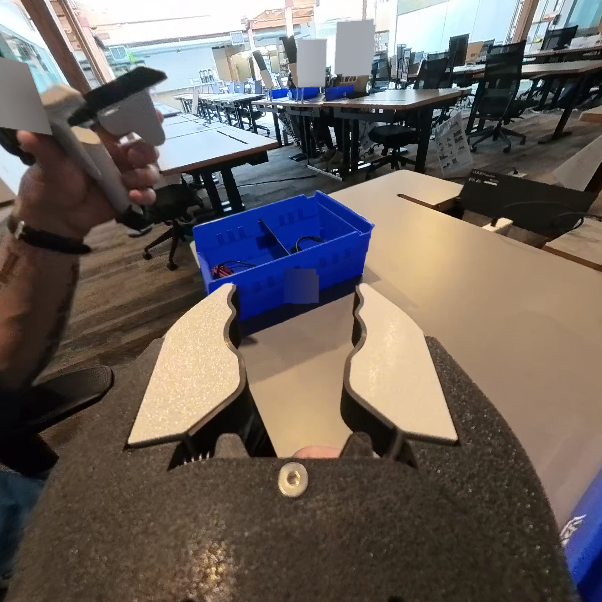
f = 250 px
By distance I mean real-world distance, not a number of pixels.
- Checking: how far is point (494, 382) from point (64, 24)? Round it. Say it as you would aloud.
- Seven hundred forty-one centimetres.
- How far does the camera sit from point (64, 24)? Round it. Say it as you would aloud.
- Four hundred twenty-one centimetres.
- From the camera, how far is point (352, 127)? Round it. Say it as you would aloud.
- Two hundred ninety-nine centimetres.
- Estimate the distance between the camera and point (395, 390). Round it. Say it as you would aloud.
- Seven centimetres.
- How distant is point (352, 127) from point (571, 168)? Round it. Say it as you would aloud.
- Two hundred eleven centimetres.
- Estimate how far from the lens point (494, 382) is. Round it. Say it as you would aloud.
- Thirty-one centimetres.
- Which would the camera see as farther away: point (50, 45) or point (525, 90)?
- Point (525, 90).
